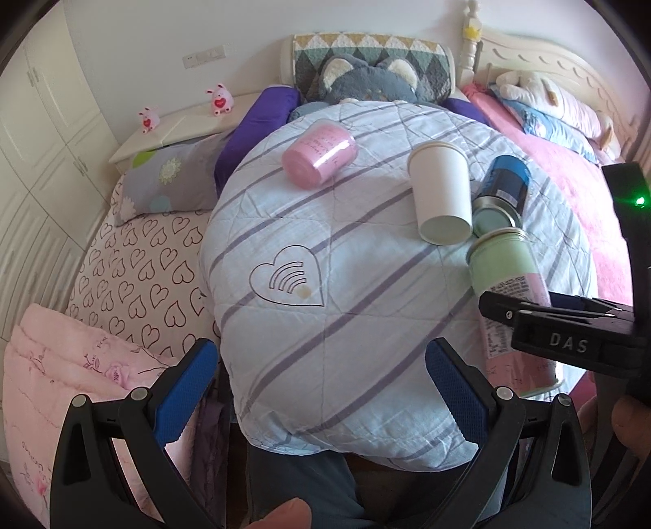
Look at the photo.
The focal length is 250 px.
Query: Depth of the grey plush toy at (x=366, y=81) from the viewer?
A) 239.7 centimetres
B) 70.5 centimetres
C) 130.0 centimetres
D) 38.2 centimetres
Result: B
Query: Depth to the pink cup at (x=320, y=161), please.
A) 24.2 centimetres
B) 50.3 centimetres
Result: A
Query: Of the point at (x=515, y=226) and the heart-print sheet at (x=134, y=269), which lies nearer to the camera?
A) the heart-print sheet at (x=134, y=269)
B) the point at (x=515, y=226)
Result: B
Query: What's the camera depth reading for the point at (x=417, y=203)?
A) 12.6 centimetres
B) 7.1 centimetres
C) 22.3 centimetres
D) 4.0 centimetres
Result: C
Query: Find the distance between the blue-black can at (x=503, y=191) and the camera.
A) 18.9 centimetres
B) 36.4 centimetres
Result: A
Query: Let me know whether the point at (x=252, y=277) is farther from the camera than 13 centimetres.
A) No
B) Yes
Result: B
